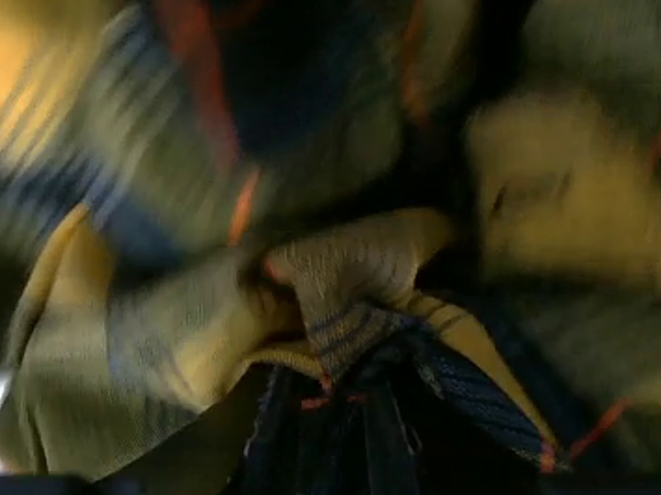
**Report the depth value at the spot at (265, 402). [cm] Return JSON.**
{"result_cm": 10.7}

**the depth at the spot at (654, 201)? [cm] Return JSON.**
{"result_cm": 10.4}

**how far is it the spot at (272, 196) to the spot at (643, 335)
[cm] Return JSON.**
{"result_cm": 6.2}

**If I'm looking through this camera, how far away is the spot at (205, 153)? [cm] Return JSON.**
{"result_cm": 12.0}

